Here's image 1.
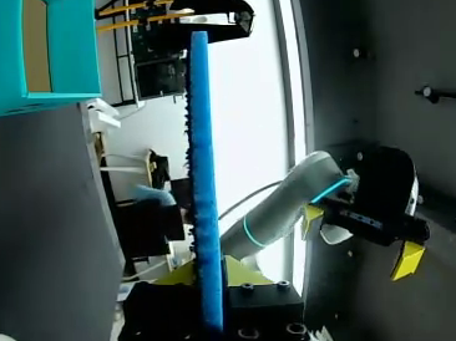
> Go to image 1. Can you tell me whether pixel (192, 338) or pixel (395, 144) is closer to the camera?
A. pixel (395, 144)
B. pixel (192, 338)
B
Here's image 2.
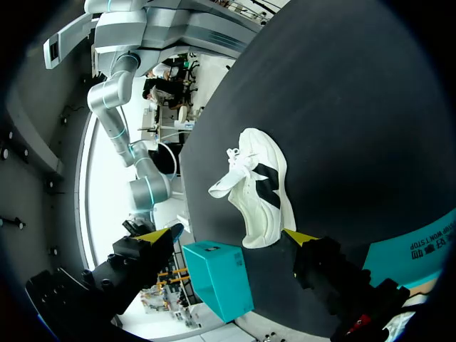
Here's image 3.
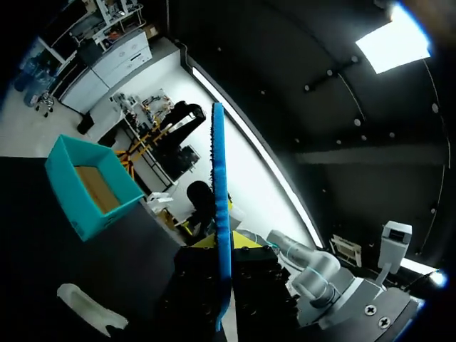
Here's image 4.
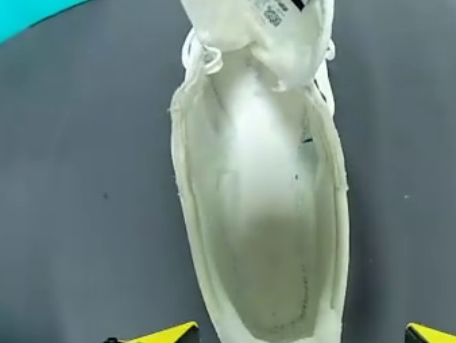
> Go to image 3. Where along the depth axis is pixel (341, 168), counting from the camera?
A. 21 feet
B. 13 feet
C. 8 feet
C
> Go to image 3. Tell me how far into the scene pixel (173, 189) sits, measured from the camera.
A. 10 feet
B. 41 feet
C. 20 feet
A
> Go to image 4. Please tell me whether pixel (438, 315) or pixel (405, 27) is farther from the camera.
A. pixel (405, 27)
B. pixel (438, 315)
A
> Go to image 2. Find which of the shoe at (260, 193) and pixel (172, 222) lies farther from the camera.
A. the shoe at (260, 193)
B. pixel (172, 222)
B
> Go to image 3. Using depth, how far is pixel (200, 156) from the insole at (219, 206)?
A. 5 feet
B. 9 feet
B
